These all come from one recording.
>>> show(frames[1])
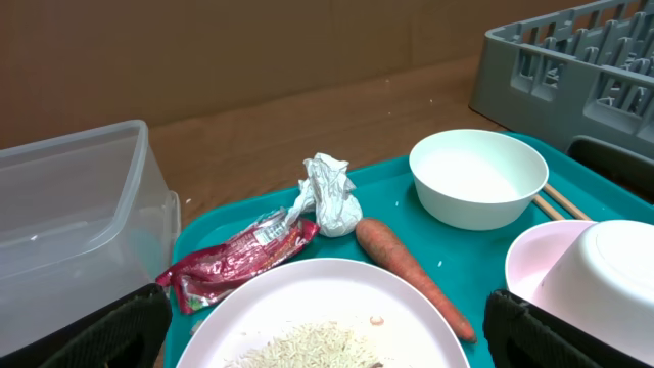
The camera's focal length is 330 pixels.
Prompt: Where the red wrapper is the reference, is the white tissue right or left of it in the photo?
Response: right

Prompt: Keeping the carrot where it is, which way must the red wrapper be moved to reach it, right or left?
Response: right

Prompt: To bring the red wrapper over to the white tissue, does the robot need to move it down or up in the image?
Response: up

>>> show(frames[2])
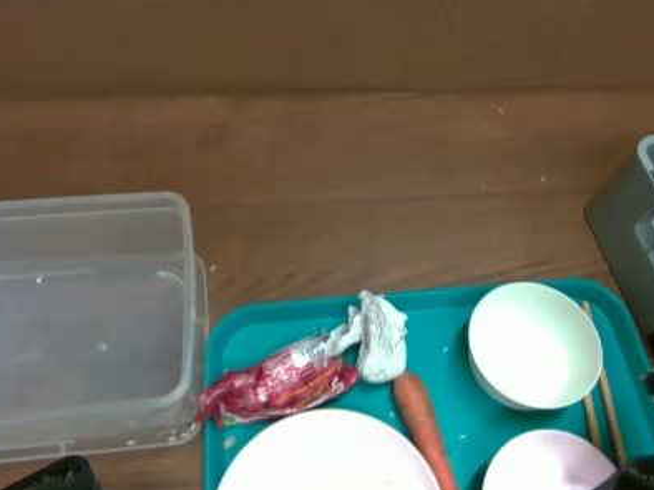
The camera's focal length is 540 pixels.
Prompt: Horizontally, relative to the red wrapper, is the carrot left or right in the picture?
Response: right

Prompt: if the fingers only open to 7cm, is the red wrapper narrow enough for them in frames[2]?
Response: yes

